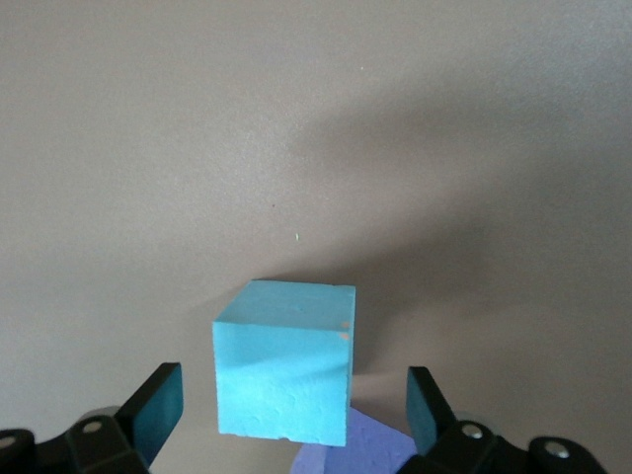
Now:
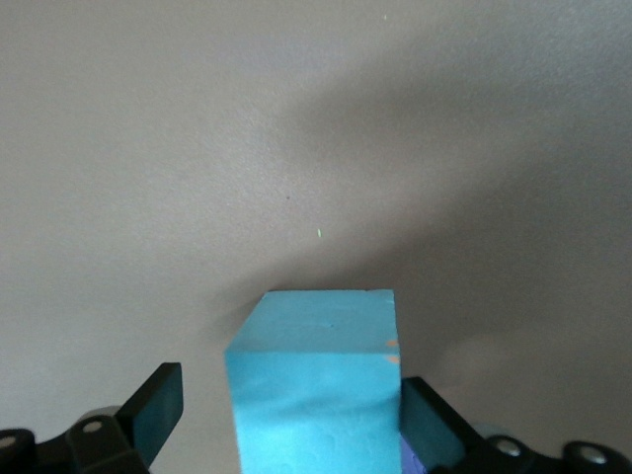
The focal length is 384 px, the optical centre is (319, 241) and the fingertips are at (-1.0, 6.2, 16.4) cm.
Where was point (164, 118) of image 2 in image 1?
[174, 131]
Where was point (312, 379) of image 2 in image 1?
[281, 348]
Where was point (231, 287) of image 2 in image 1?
[220, 276]
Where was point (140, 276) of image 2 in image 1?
[143, 261]
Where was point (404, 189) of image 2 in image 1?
[370, 206]
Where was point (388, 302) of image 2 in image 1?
[349, 295]
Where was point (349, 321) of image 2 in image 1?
[315, 307]
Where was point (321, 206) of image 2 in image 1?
[300, 215]
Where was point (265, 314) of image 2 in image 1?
[247, 297]
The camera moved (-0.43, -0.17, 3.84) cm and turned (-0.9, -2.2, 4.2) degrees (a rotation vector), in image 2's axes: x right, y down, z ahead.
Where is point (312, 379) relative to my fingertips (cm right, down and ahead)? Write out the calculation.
Same point in image 1: (281, 348)
Lens distortion: small
Corrected for the turn = (281, 348) rotated by (0.9, 2.2, -4.2) degrees = (304, 343)
Parallax in y = 343 - 379 = -36 px
Pixels from centre = 343 - 241 = 102 px
Depth = (focal length × move down - pixels from centre × move ahead) / parallax = (384 × (-0.17) - 102 × 3.84) / (-36) = (-65.28 - 391.68) / (-36) = -456.96 / (-36) = 12.7 cm
Right of the camera = (x - centre x) × depth / focal length = (312 - 319) × 12.7 / 384 = -0.2 cm
Down from the camera = (y - centre y) × depth / focal length = (379 - 241) × 12.7 / 384 = 4.6 cm
Offset = (right, down, depth) - fingertips = (-0.2, 4.6, 12.7) - (-1.0, 6.2, 16.4) = (0.8, -1.6, -3.7) cm
Between the fingers? no
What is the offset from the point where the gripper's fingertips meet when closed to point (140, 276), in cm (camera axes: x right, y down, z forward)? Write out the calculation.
Same point in image 1: (143, 261)
Lens distortion: small
Corrected for the turn = (143, 261) rotated by (0.9, 2.2, -4.2) degrees = (162, 267)
Parallax in x = 162 - 140 = 22 px
Pixels from centre = 162 - 319 = -157 px
Depth = (focal length × move right - pixels from centre × move ahead) / parallax = (384 × (-0.43) - (-157) × 3.84) / 22 = (-165.12 - (-602.88)) / 22 = 437.76 / 22 = 19.9 cm
Right of the camera = (x - centre x) × depth / focal length = (140 - 319) × 19.9 / 384 = -9.3 cm
Down from the camera = (y - centre y) × depth / focal length = (276 - 241) × 19.9 / 384 = 1.8 cm
Offset = (right, down, depth) - fingertips = (-9.3, 1.8, 19.9) - (-1.0, 6.2, 16.4) = (-8.3, -4.4, 3.5) cm
Between the fingers? no
